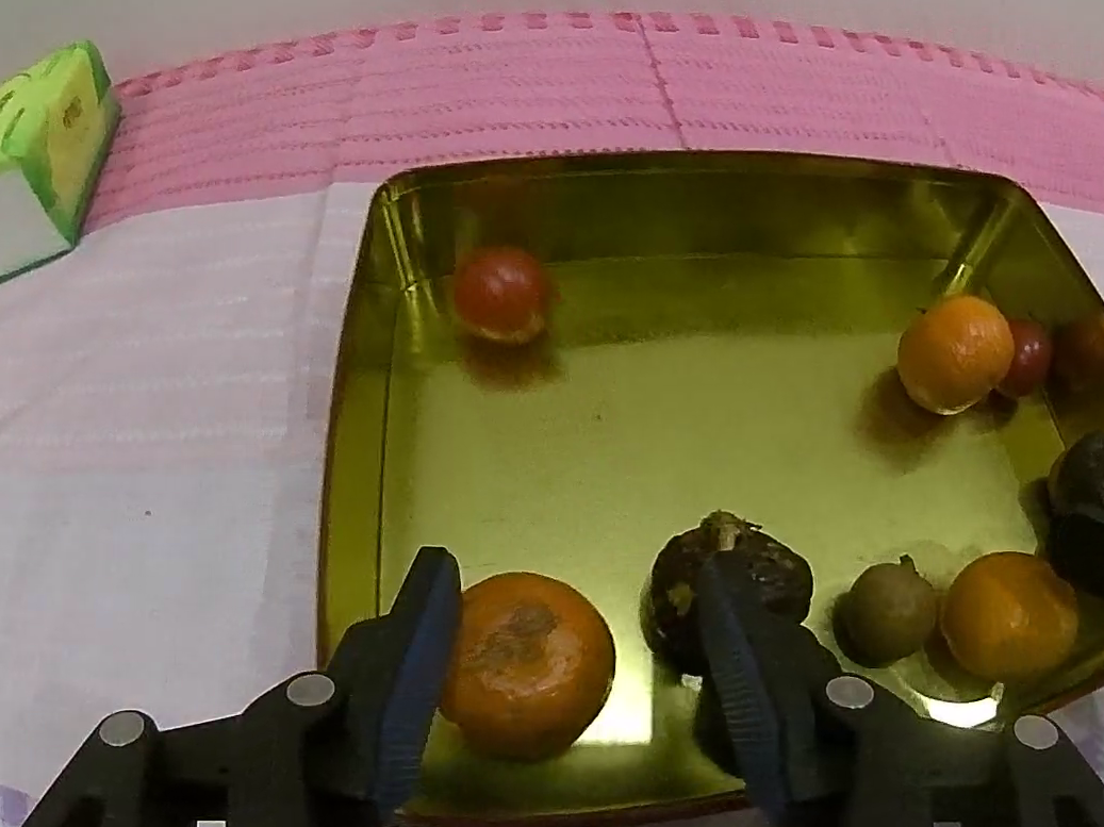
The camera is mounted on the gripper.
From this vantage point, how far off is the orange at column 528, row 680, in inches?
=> Looks like 4.9 in.
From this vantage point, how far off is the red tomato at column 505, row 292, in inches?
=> Looks like 7.5 in.
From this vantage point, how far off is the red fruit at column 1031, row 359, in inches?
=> Looks like 7.3 in.
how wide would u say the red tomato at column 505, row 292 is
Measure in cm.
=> Around 3.0 cm across.
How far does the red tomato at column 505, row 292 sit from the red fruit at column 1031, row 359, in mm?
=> Best guess: 177 mm.
